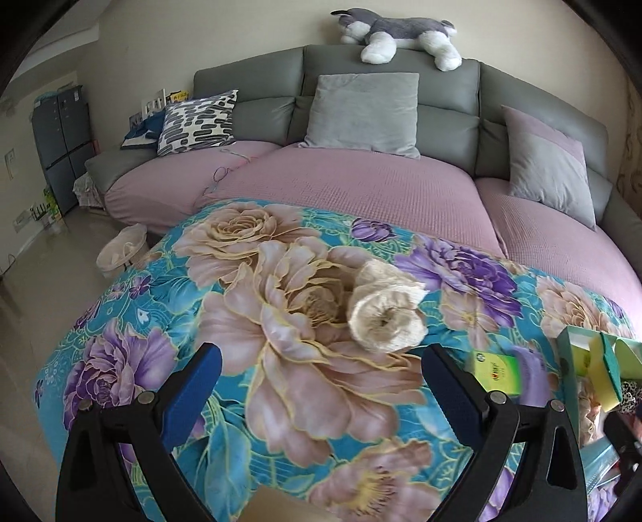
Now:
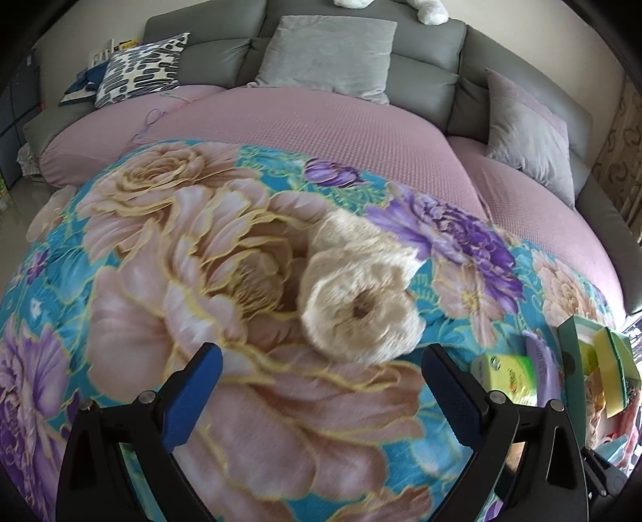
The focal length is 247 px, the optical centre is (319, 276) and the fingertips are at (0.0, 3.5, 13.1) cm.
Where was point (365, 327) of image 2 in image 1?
[386, 329]
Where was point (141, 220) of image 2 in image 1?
[235, 263]
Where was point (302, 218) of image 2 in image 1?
[349, 265]
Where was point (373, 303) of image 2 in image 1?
[392, 316]
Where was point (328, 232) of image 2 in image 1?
[365, 274]
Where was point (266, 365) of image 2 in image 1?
[325, 353]
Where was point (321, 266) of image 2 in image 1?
[360, 294]
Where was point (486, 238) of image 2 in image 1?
[491, 271]
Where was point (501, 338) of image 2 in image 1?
[494, 345]
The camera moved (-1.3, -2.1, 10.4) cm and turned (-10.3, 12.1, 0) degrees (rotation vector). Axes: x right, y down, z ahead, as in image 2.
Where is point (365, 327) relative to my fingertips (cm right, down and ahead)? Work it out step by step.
In image 1: (386, 329)
Lens distortion: small
With the camera's turn undone = (386, 329) rotated by (10.3, -12.1, 0) degrees = (331, 283)
Disparity in y = 283 - 327 = -44 px
Pixels from centre = 283 - 276 = 7 px
Depth = (focal length * move down - pixels from centre * move ahead) / disparity = (247 * (-2.1) - 7 * 10.4) / (-44) = (-518.7 - 72.8) / (-44) = -591.5 / (-44) = 13.4 cm
Right of the camera = (x - centre x) * depth / focal length = (365 - 319) * 13.4 / 247 = 2.5 cm
Down from the camera = (y - centre y) * depth / focal length = (327 - 276) * 13.4 / 247 = 2.8 cm
Offset = (right, down, depth) - fingertips = (2.5, 2.8, 13.4) - (0.0, 3.5, 13.1) = (2.5, -0.7, 0.3) cm
Between the fingers? maybe
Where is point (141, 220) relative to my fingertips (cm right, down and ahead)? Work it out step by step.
In image 1: (235, 263)
Lens distortion: too large to triangulate
Depth by eye: about 18.7 cm
Right of the camera: about -17.2 cm
Down from the camera: about -5.4 cm
Offset = (right, down, depth) - fingertips = (-17.2, -5.4, 18.7) - (0.0, 3.5, 13.1) = (-17.2, -8.9, 5.6) cm
Between the fingers? no
